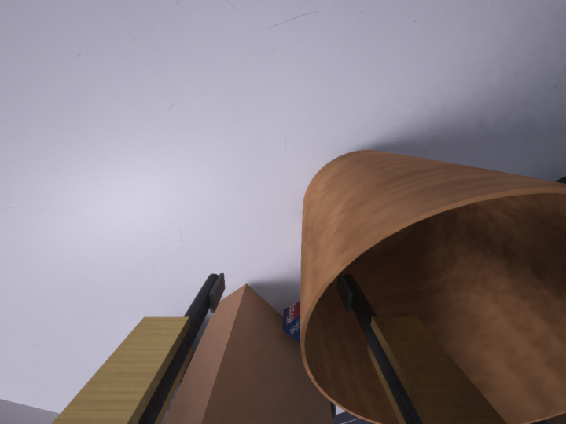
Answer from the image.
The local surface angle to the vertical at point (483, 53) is 90 deg.
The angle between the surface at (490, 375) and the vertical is 1 deg.
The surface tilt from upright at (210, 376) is 0 deg.
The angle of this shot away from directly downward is 23 deg.
